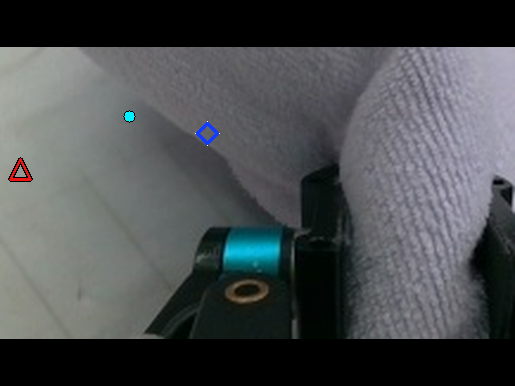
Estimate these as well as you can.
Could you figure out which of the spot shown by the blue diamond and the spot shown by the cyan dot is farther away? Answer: The spot shown by the cyan dot
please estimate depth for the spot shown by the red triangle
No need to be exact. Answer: 119 millimetres
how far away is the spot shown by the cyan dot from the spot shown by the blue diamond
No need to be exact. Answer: 44 millimetres
